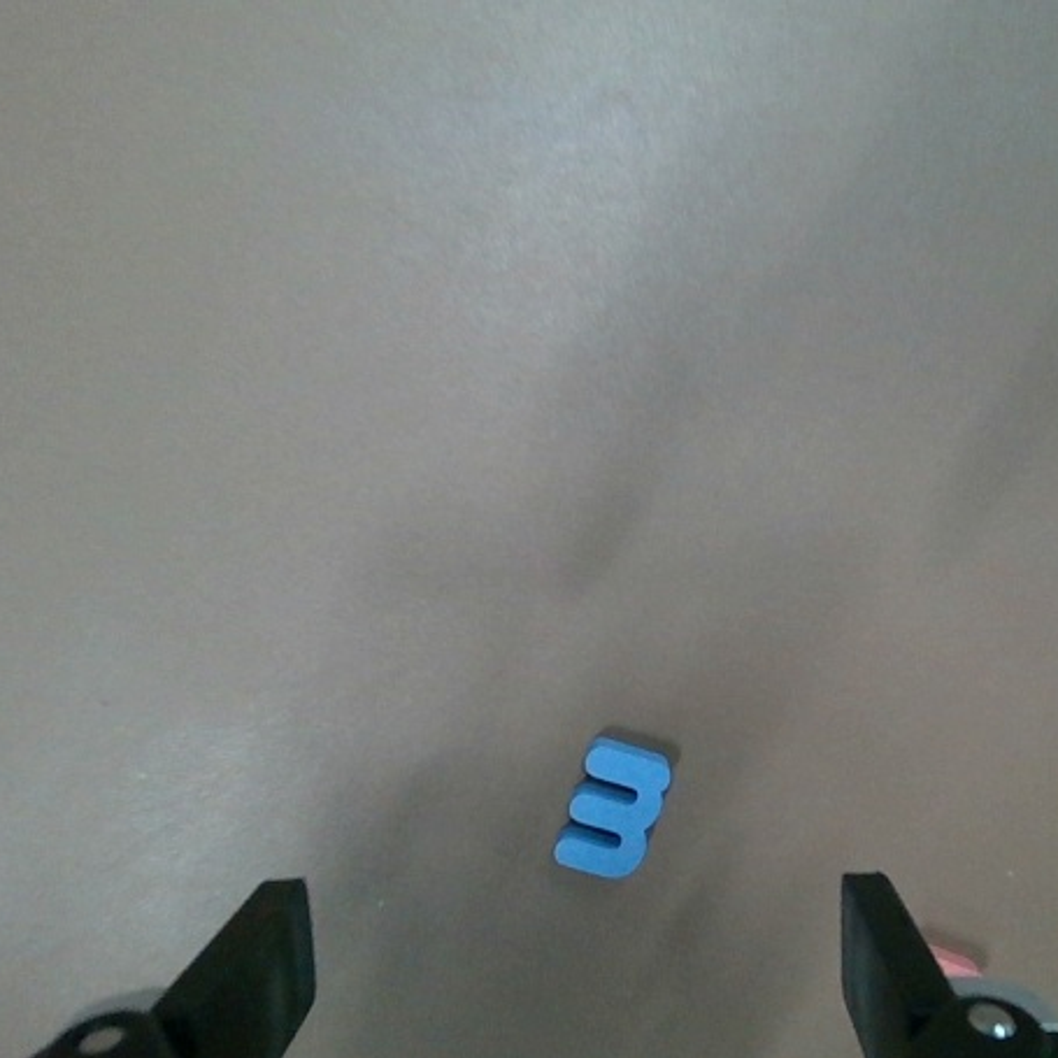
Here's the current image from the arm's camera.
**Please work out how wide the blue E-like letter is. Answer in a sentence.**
I'd estimate 2.3 centimeters.

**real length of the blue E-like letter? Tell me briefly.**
Roughly 3.8 centimeters at its longest.

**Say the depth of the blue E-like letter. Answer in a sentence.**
It's 24.3 centimeters away.

